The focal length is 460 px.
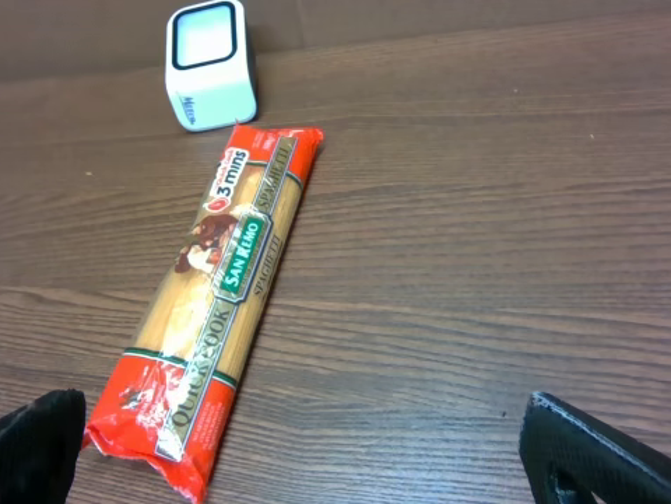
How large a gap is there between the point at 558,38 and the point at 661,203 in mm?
246

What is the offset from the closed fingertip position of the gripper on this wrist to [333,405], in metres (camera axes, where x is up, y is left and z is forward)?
(-0.061, -0.006, 0.190)

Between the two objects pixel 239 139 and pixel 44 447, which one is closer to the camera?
pixel 44 447

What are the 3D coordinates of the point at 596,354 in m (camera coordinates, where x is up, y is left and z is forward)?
(-0.061, -0.155, 0.282)

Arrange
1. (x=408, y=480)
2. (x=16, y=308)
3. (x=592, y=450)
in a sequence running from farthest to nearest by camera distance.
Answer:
(x=16, y=308)
(x=408, y=480)
(x=592, y=450)

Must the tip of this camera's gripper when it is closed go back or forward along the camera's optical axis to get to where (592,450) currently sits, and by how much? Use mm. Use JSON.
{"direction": "back", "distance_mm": 19}

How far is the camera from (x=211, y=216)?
0.35 metres

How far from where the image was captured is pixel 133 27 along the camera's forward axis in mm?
593

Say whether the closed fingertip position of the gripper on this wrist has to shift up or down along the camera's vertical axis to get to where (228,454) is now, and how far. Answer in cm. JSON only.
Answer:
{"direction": "down", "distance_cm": 8.9}

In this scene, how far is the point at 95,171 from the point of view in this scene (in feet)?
1.58

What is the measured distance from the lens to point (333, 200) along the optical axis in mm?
397

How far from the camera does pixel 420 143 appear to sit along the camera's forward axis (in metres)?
0.43

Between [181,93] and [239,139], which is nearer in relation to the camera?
[239,139]

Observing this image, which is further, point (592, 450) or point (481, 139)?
point (481, 139)

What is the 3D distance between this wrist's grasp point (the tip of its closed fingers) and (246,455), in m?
0.20

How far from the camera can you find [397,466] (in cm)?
25.7

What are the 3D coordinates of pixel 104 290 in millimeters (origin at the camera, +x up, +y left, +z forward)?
(-33, 197, 371)

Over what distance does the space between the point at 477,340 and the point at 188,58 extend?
1.298ft

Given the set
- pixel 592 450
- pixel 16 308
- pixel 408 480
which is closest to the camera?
pixel 592 450

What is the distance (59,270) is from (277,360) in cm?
23.5

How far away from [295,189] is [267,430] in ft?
0.64

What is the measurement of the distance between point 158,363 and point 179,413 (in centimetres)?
3.5

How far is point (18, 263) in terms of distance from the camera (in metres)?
0.41

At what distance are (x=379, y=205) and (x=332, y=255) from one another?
63mm

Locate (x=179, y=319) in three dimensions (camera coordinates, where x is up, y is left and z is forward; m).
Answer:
(-0.045, 0.104, 0.295)

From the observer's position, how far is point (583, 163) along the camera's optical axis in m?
0.38

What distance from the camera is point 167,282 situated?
32.0cm
